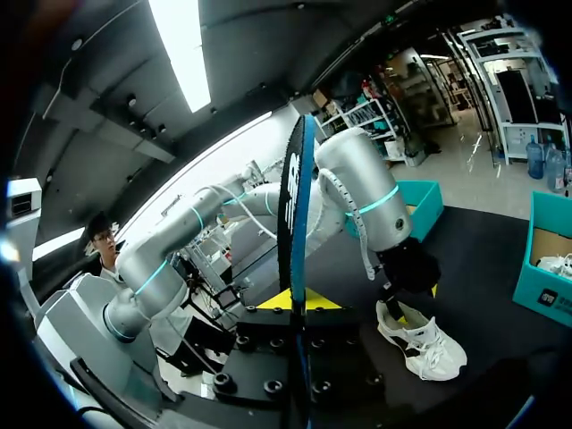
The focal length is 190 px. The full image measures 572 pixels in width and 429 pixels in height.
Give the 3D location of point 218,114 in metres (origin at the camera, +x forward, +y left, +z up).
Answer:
(4.087, 2.158, 2.783)

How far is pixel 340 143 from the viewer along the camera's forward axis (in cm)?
24.7

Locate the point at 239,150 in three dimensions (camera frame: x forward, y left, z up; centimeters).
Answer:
(452.2, 157.2, 181.5)

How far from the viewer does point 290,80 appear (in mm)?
4191

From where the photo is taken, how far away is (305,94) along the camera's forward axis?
15.116ft

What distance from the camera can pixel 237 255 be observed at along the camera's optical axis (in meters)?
1.685

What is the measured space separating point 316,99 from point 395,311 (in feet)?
17.360

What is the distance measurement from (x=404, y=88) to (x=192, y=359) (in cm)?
690.6

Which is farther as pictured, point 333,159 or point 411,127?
point 411,127

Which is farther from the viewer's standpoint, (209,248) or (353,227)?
(209,248)

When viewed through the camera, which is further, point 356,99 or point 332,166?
point 356,99

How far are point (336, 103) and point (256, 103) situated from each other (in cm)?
226.2

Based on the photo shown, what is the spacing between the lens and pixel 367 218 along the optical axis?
26.4cm

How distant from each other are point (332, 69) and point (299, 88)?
1.157m

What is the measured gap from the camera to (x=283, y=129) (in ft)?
15.659

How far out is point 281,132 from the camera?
4775 mm

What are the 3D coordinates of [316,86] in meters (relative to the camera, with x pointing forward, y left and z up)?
(4.214, -0.462, 3.673)

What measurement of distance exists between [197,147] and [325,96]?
3.530m

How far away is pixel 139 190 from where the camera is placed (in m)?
3.647

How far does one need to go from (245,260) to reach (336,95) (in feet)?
11.385

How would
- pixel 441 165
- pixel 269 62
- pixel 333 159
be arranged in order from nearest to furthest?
1. pixel 333 159
2. pixel 441 165
3. pixel 269 62

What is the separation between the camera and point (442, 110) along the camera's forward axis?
3.364 metres

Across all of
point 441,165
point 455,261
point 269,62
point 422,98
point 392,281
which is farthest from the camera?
point 422,98
